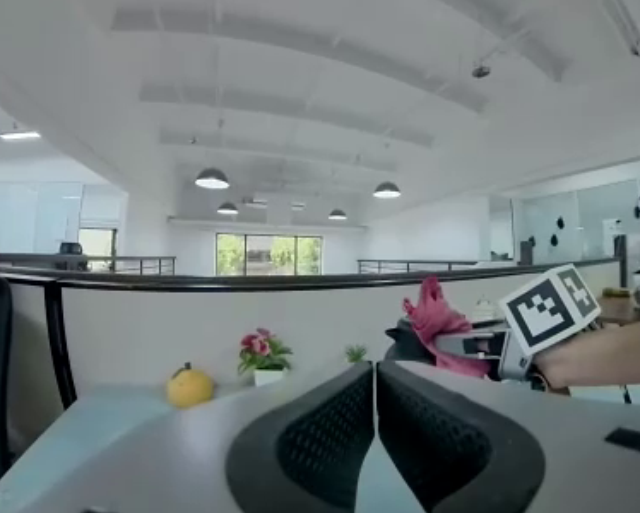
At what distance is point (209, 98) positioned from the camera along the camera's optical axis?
11.988 ft

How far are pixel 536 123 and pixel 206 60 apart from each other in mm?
4858

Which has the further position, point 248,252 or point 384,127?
point 248,252

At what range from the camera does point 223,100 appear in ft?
12.229

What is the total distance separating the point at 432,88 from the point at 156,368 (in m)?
4.323

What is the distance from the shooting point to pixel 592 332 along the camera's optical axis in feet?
0.541

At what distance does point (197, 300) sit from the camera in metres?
0.602

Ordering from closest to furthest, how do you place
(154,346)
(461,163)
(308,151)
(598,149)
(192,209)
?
1. (154,346)
2. (598,149)
3. (461,163)
4. (308,151)
5. (192,209)

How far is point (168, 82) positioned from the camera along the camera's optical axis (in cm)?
329.1

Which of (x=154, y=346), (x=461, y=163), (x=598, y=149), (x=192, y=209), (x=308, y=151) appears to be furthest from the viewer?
(x=192, y=209)

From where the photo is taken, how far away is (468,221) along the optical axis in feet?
14.064

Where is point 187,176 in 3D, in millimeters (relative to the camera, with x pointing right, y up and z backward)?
(-3343, 1905, -6100)

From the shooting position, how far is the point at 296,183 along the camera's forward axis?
257.20 inches

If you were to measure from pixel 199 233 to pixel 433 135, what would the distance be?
19.530 feet

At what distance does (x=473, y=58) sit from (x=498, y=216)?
126.21 inches

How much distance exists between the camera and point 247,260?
634.8 cm

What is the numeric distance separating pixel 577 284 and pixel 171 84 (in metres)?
4.856

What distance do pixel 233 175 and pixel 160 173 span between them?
1.678 m

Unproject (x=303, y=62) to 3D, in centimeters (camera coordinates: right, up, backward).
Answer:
(-31.6, 262.8, -301.8)

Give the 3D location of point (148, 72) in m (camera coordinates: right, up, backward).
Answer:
(-2.604, 2.543, -2.977)

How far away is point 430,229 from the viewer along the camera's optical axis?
17.161 feet

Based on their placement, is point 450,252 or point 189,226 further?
point 189,226

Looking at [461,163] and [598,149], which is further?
[461,163]
